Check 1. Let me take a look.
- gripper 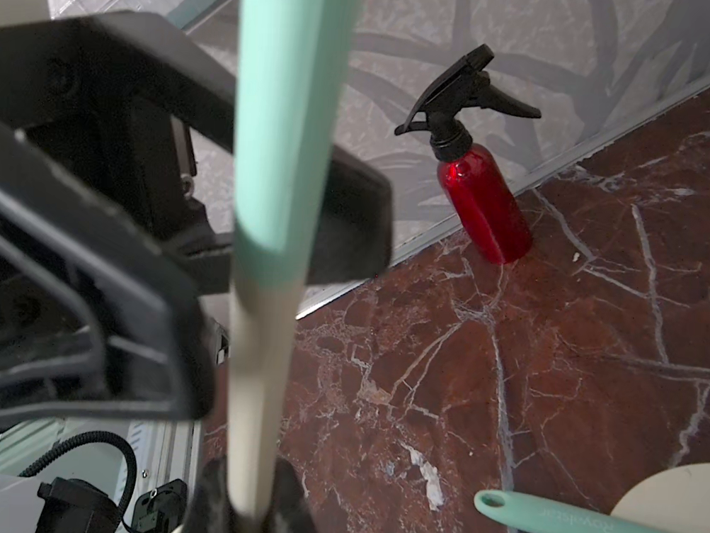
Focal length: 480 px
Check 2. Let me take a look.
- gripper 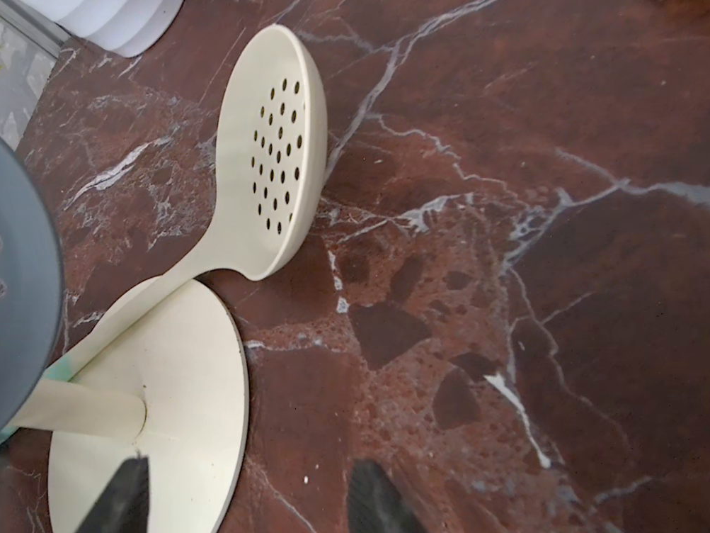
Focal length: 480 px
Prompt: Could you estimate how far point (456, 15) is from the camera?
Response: 22.4 cm, roughly.

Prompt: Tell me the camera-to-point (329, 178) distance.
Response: Roughly 22.8 cm.

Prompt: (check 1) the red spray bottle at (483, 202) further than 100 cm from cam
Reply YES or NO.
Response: NO

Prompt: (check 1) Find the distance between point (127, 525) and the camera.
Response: 49.2 cm or so.

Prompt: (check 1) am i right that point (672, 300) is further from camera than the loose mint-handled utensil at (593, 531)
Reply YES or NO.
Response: YES

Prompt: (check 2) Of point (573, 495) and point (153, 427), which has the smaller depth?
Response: Pretty sure it's point (573, 495).

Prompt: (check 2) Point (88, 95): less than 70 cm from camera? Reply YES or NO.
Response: YES

